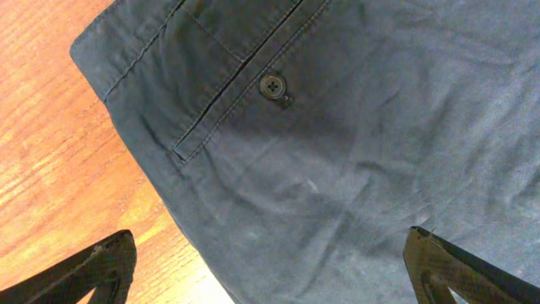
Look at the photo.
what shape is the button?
round, flat disc

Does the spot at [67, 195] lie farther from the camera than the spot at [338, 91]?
Yes.

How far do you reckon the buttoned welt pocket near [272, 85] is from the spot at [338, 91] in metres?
Estimated: 0.040 m.

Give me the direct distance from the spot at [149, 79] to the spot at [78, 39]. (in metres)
My estimate is 0.056 m.

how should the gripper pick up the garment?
pinch a fold and lift slowly

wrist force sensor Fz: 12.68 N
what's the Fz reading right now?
Fz is reading 12.68 N.

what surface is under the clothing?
a wood-grain surface, orange-brown

